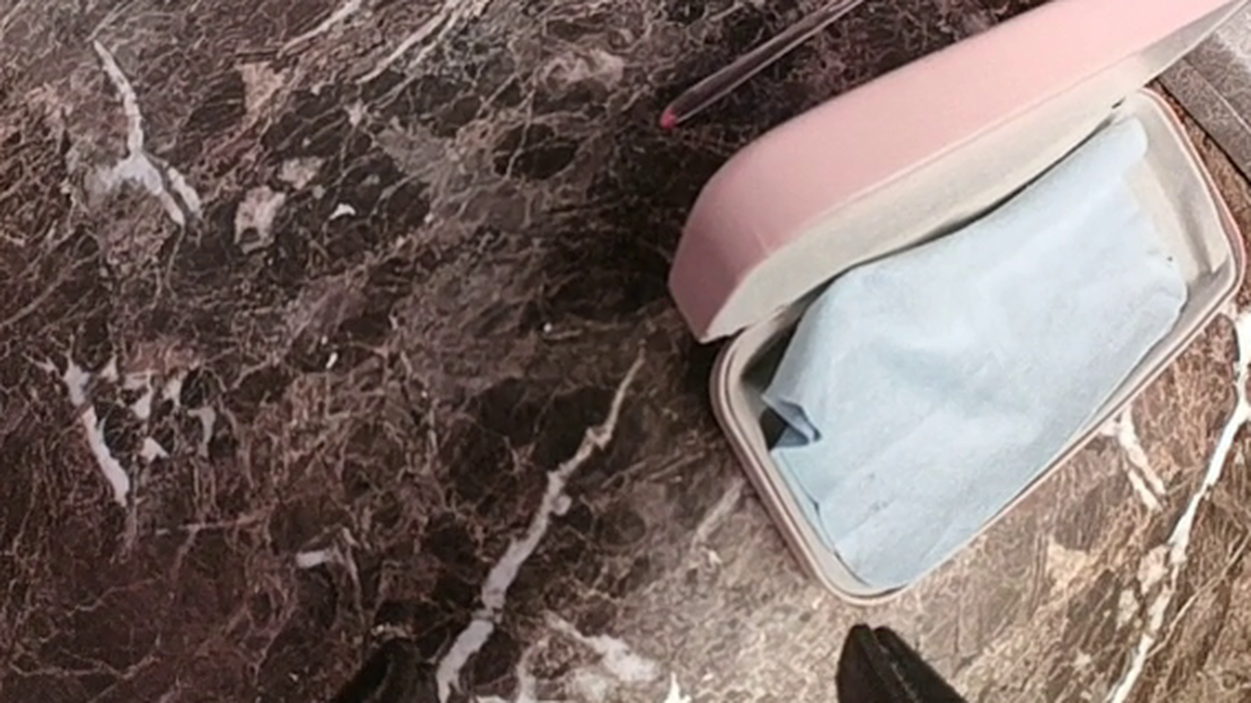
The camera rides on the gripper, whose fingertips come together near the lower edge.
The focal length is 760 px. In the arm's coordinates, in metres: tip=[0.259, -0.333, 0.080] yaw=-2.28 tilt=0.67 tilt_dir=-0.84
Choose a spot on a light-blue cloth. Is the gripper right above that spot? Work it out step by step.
Light-blue cloth: at (939, 377)
Going straight down, the gripper lands at: (609, 589)
Offset right in the picture ≈ 0.078 m
Offset up in the picture ≈ 0.044 m
Picture right, in the arm's axes = (cos(yaw), sin(yaw)) = (cos(-2.28), sin(-2.28)) = (-0.651, -0.759)
Picture up, in the arm's axes = (-sin(yaw), cos(yaw)) = (0.759, -0.651)
Move = offset right × picture right + offset up × picture up = 0.078 × (-0.651, -0.759) + 0.044 × (0.759, -0.651) = (-0.017, -0.088) m
Goal = tip + move = (0.259, -0.333) + (-0.017, -0.088) = (0.242, -0.421) m
Distance to move = √((-0.017)² + (-0.088)²) = 0.090 m
Lined up (within 0.02 m)? 0.090 ≥ 0.02, so no
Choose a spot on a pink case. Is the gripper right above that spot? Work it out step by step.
Pink case: at (915, 153)
Going straight down, the gripper lands at: (609, 589)
Offset right in the picture ≈ 0.036 m
Offset up in the picture ≈ 0.067 m
Picture right, in the arm's axes = (cos(yaw), sin(yaw)) = (cos(-2.28), sin(-2.28)) = (-0.651, -0.759)
Picture up, in the arm's axes = (-sin(yaw), cos(yaw)) = (0.759, -0.651)
Move = offset right × picture right + offset up × picture up = 0.036 × (-0.651, -0.759) + 0.067 × (0.759, -0.651) = (0.027, -0.071) m
Goal = tip + move = (0.259, -0.333) + (0.027, -0.071) = (0.286, -0.404) m
Distance to move = √(0.027² + (-0.071)²) = 0.076 m
Lined up (within 0.02 m)? 0.076 ≥ 0.02, so no
